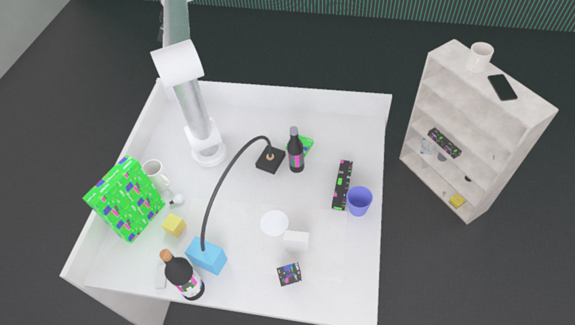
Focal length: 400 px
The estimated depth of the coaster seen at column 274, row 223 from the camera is 5 ft.
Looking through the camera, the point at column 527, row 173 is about 8 ft away.
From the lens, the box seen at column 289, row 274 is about 4 ft away.
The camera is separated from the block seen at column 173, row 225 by 5 ft.
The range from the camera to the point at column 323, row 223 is 5 ft.
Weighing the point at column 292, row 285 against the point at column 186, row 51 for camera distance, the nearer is the point at column 186, row 51.
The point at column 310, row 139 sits 5 ft from the camera.
